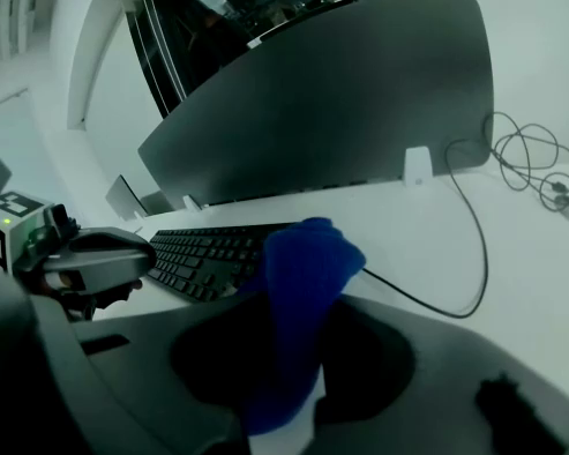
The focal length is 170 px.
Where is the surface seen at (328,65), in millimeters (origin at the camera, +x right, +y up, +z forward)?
(51, 195, 152)

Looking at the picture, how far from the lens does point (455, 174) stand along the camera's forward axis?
7.03 inches

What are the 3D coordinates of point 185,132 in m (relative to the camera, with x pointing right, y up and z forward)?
(-0.214, 0.194, 0.308)

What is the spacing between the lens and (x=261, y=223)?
0.31 metres

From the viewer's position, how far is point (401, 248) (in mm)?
165

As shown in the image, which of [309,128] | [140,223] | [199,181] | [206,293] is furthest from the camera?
[140,223]

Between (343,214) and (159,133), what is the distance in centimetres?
45.3

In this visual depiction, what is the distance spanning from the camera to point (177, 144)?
1.124 ft

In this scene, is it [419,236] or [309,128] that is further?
[309,128]

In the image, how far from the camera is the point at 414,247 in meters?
0.16

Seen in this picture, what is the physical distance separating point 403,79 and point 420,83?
0.02 m

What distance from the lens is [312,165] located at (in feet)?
0.87

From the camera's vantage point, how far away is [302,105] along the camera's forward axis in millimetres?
201

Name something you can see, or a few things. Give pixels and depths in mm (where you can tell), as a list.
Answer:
- cloth (298, 312)
- keys (202, 253): 256 mm

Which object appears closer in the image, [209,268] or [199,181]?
[209,268]

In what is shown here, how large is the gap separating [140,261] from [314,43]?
29.6 centimetres

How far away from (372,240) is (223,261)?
0.19 meters

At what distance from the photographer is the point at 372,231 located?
0.651ft
